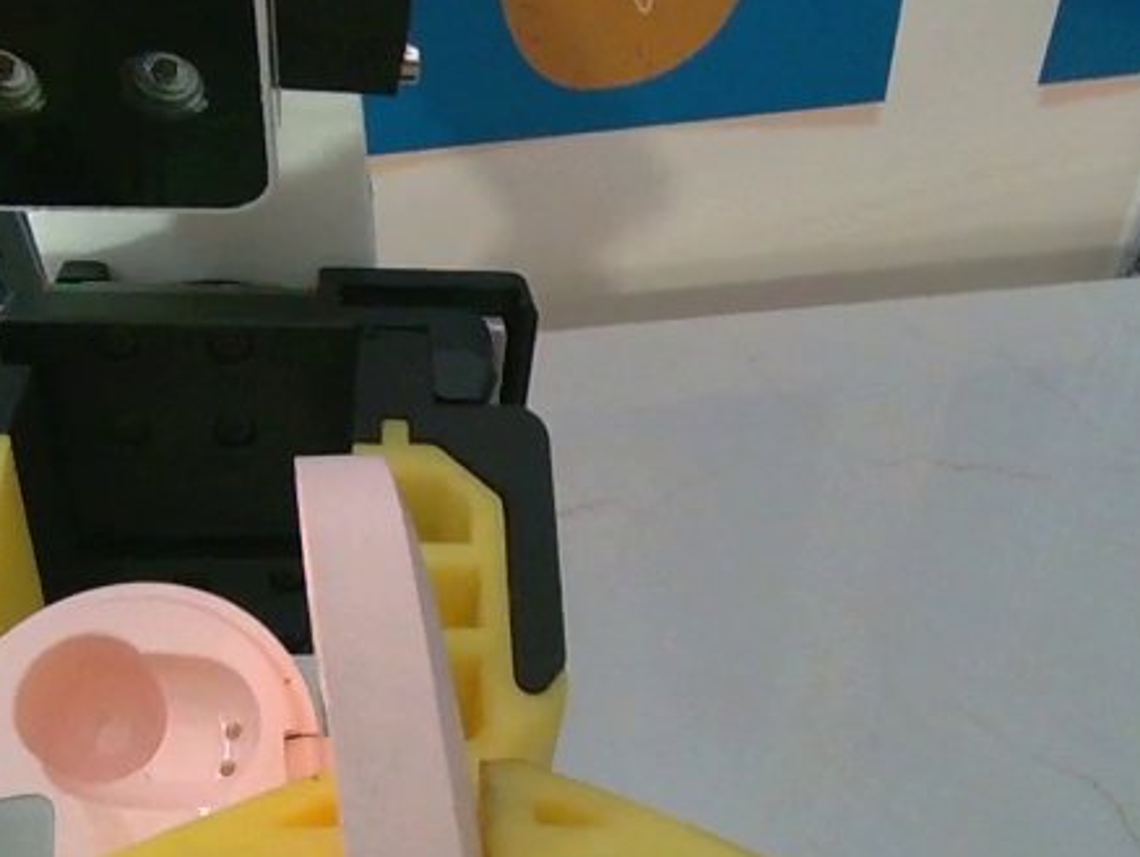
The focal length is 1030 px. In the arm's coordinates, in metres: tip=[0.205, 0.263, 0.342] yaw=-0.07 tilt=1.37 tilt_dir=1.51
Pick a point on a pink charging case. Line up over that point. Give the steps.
Pink charging case: pixel (134, 707)
Going straight down, the gripper lands at: (436, 811)
Offset right in the picture ≈ -0.032 m
Offset up in the picture ≈ 0.014 m
Picture right, in the arm's axes = (cos(yaw), sin(yaw)) = (cos(-0.07), sin(-0.07)) = (0.998, -0.070)
Picture up, in the arm's axes = (-sin(yaw), cos(yaw)) = (0.070, 0.998)
Move = offset right · picture right + offset up · picture up = -0.032 · (0.998, -0.070) + 0.014 · (0.070, 0.998) = (-0.031, 0.016) m
Goal = tip + move = (0.205, 0.263) + (-0.031, 0.016) = (0.174, 0.279) m
Distance to move = √((-0.031)² + 0.016²) = 0.035 m
Lined up already (within 0.02 m)? 0.035 ≥ 0.02, so no
